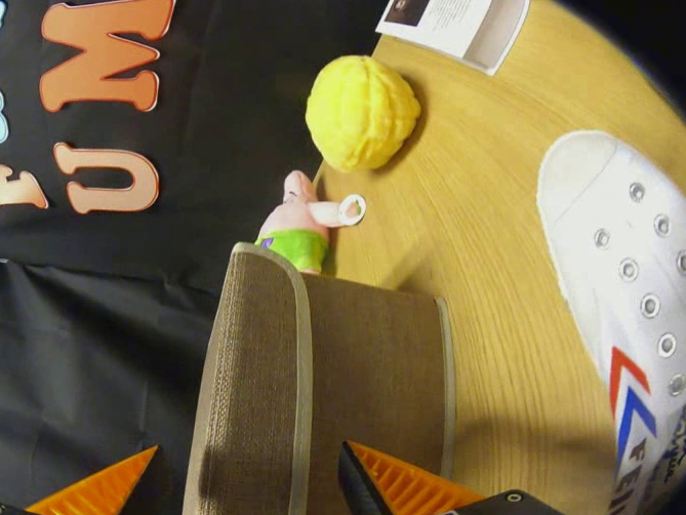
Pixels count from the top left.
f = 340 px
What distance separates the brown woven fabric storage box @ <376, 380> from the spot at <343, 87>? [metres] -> 0.325 metres or so.
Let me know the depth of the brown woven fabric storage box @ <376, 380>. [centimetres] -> Maybe 20.8 centimetres.
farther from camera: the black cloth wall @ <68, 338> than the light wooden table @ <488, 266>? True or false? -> True.
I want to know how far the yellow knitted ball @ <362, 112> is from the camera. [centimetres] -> The yellow knitted ball @ <362, 112> sits about 32.4 centimetres away.
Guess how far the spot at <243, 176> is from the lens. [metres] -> That's 0.847 metres.
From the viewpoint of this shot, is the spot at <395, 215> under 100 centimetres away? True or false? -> True.
